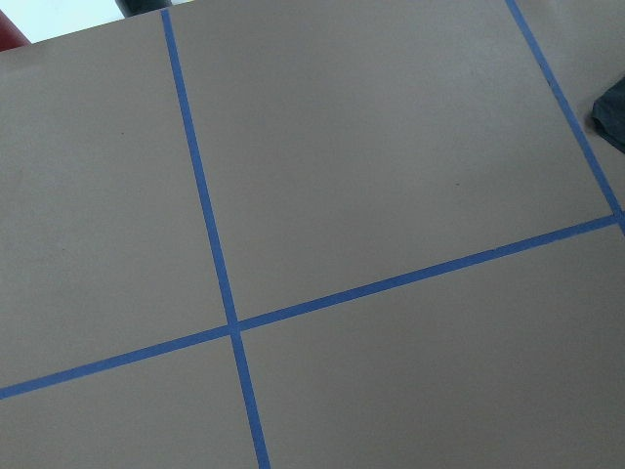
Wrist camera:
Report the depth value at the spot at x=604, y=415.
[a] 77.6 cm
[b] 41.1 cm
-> b
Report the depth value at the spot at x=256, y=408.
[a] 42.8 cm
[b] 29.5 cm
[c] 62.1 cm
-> a
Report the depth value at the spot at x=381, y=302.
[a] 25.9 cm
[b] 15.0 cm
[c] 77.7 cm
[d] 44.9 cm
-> d
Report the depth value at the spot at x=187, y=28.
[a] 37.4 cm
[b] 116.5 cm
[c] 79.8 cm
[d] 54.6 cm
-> d
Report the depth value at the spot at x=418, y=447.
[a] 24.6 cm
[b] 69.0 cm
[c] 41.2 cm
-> c
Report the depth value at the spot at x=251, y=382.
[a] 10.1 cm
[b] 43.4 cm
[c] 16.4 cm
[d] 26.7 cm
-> b
